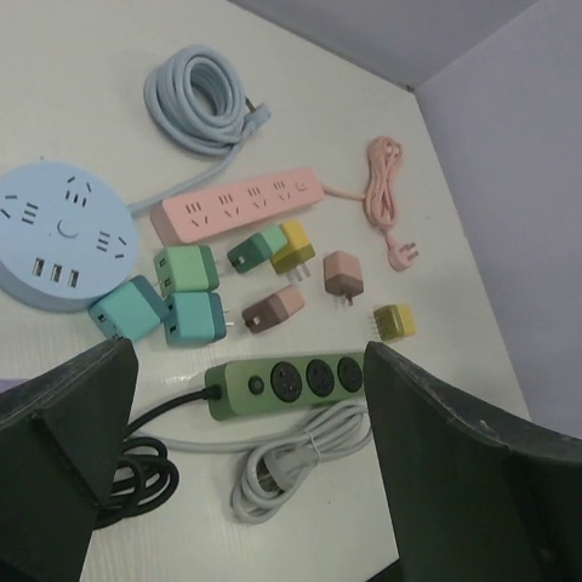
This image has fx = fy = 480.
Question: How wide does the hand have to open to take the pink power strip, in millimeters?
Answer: 43 millimetres.

